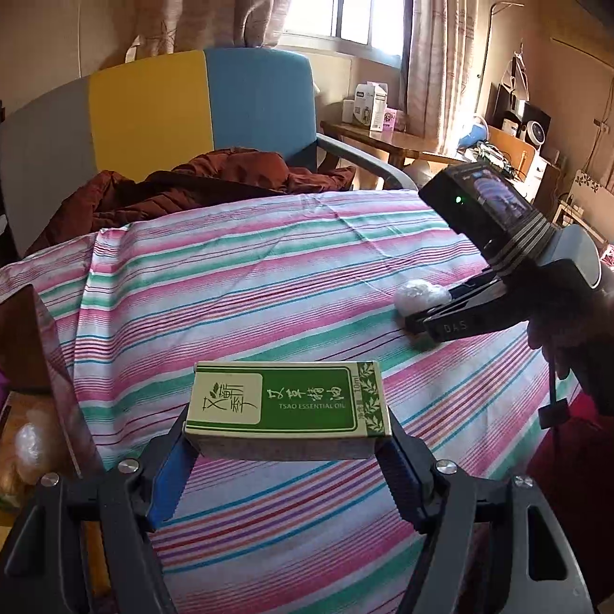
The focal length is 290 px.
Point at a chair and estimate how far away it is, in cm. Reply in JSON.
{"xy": [150, 104], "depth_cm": 61.0}
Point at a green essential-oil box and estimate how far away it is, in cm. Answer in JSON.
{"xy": [287, 409], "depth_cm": 9.5}
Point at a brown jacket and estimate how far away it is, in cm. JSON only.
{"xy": [197, 181], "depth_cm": 47.5}
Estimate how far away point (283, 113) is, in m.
0.789
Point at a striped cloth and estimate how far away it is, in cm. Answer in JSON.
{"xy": [245, 264], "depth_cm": 31.6}
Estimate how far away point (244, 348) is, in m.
0.237
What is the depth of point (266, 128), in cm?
80.0
